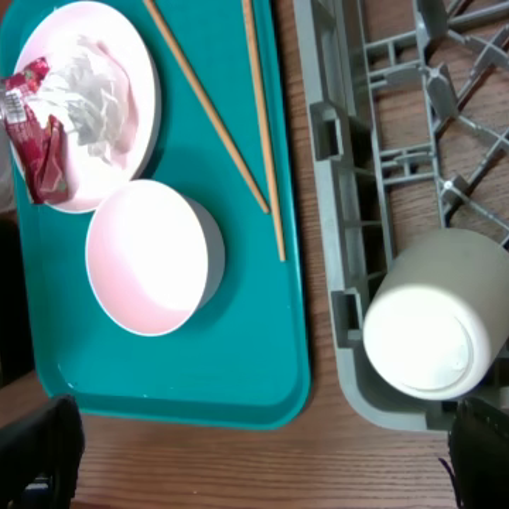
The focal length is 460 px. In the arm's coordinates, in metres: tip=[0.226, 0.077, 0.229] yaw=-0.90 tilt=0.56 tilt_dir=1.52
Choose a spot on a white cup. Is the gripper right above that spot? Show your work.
White cup: at (446, 306)
Where the gripper would land: (383, 311)
Gap right in the image: about 0.027 m
Gap up in the image: about 0.004 m
Image right, in the arm's axes = (cos(yaw), sin(yaw)) = (cos(-0.90), sin(-0.90)) = (0.622, -0.783)
Image up, in the arm's axes = (-sin(yaw), cos(yaw)) = (0.783, 0.622)
Move = gap right * image right + gap up * image up = 0.027 * (0.622, -0.783) + 0.004 * (0.783, 0.622) = (0.020, -0.019) m
New position = tip + move = (0.226, 0.077) + (0.020, -0.019) = (0.246, 0.058) m
Length of the move = sqrt(0.020^2 + (-0.019)^2) = 0.028 m
Lined up (within 0.02 m)? 0.028 >= 0.02, so no
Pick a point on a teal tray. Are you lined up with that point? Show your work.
Teal tray: at (219, 373)
Where the gripper would land: (383, 311)
Gap right in the image: about -0.156 m
Gap up in the image: about -0.088 m
Image right, in the arm's axes = (cos(yaw), sin(yaw)) = (cos(-0.90), sin(-0.90)) = (0.622, -0.783)
Image up, in the arm's axes = (-sin(yaw), cos(yaw)) = (0.783, 0.622)
Move = gap right * image right + gap up * image up = -0.156 * (0.622, -0.783) + (-0.088) * (0.783, 0.622) = (-0.166, 0.067) m
New position = tip + move = (0.226, 0.077) + (-0.166, 0.067) = (0.060, 0.144) m
Length of the move = sqrt((-0.166)^2 + 0.067^2) = 0.179 m
Lined up (within 0.02 m)? 0.179 >= 0.02, so no
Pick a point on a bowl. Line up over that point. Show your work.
Bowl: at (153, 235)
Where the gripper would land: (383, 311)
Gap right in the image: about -0.213 m
Gap up in the image: about 0.027 m
Image right, in the arm's axes = (cos(yaw), sin(yaw)) = (cos(-0.90), sin(-0.90)) = (0.622, -0.783)
Image up, in the arm's axes = (-sin(yaw), cos(yaw)) = (0.783, 0.622)
Move = gap right * image right + gap up * image up = -0.213 * (0.622, -0.783) + 0.027 * (0.783, 0.622) = (-0.111, 0.184) m
New position = tip + move = (0.226, 0.077) + (-0.111, 0.184) = (0.115, 0.261) m
Length of the move = sqrt((-0.111)^2 + 0.184^2) = 0.215 m
Lined up already (within 0.02 m)? 0.215 >= 0.02, so no
